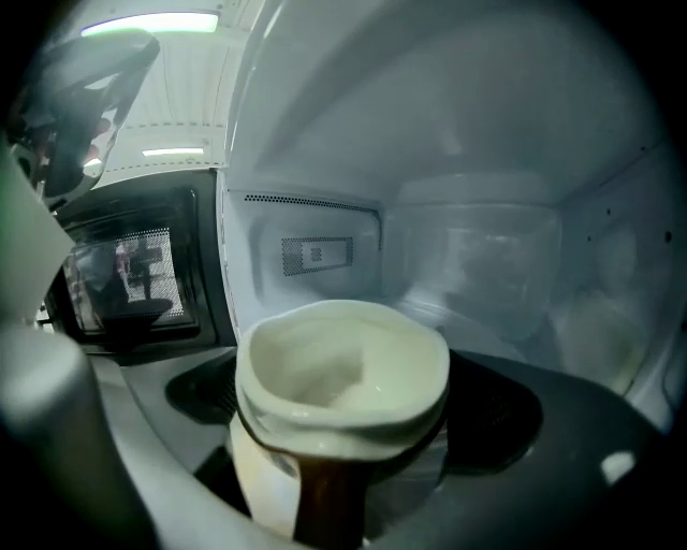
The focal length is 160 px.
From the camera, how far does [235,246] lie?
17.7 cm

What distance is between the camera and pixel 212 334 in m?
0.17

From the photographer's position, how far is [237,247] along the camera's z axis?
7.05 inches

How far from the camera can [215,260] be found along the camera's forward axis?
0.542 ft

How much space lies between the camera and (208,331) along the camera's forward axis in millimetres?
172

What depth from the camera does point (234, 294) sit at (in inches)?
7.34
